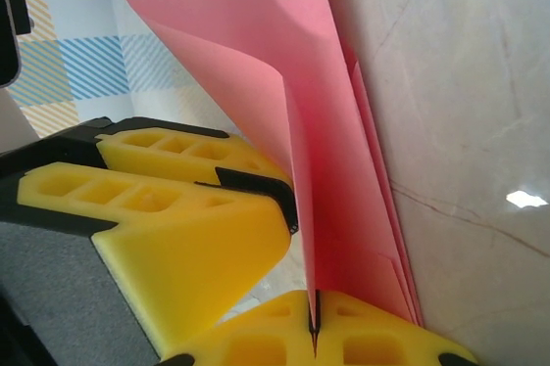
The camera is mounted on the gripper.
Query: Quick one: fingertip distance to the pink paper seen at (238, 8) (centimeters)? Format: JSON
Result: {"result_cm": 7.8}
